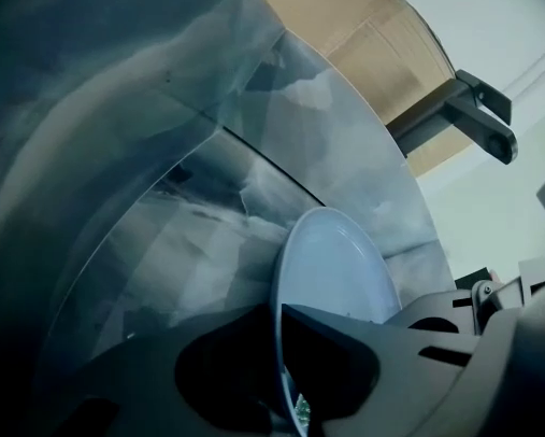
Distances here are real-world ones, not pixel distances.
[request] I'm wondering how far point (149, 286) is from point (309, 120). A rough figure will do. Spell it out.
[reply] twenty centimetres
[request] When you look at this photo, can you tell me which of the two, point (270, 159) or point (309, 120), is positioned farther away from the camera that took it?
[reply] point (270, 159)
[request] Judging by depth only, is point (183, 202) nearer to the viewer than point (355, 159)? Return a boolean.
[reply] true
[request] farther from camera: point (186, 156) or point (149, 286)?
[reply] point (186, 156)
